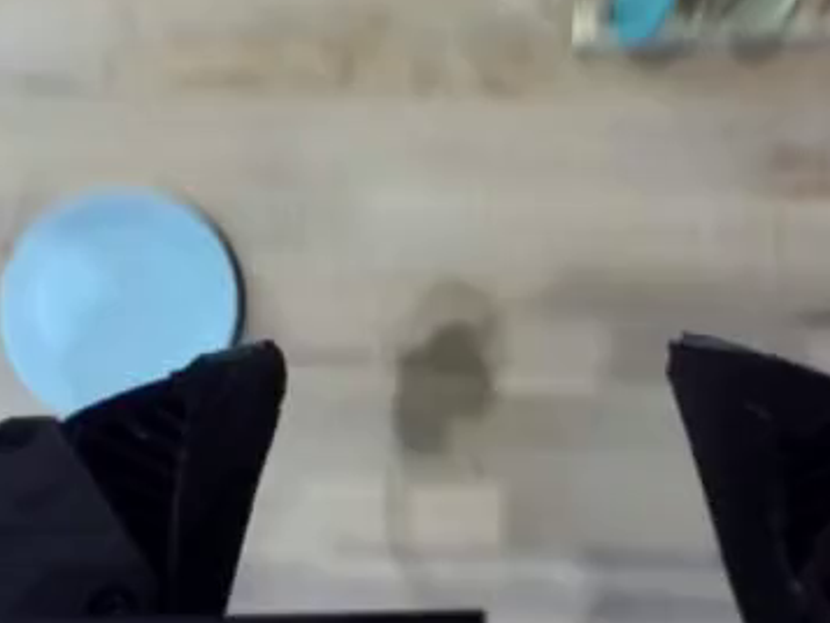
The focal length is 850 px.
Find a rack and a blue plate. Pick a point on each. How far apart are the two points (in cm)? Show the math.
Rack: pixel (705, 33), depth ≈ 39.8 cm
Blue plate: pixel (117, 301), depth ≈ 40.7 cm
Difference in the image plane ≈ 30.6 cm
Depth difference = 40.7 - 39.8 = 0.9 cm
Total distance = √(difference in the image plane² + depth difference²) = √(30.6² + 0.9²) = 30.6 cm
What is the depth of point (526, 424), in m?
0.401
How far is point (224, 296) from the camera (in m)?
0.402
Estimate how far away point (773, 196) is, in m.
0.404
